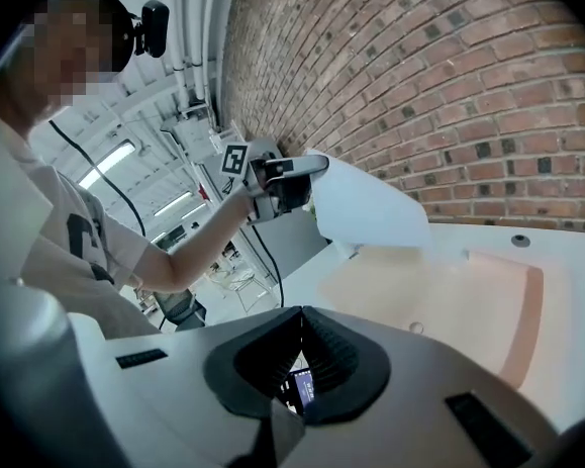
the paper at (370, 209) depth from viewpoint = 0.24 m.
